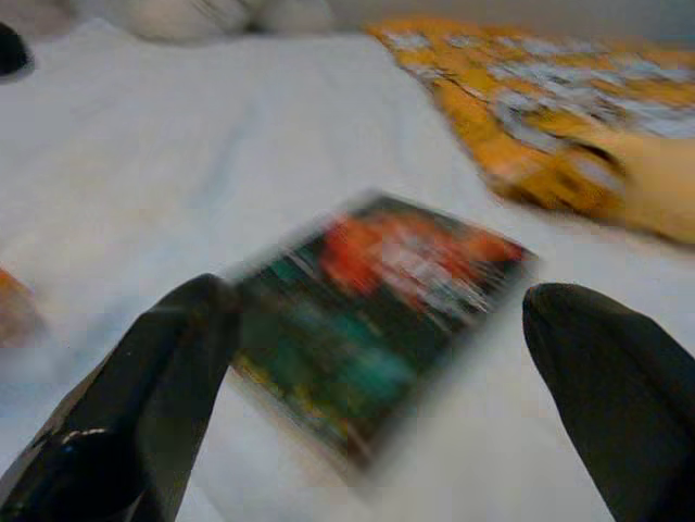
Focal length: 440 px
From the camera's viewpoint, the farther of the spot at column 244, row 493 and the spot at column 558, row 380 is the spot at column 244, row 493.
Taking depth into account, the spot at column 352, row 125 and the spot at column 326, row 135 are 4.7 centimetres apart.
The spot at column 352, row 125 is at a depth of 53.8 centimetres.
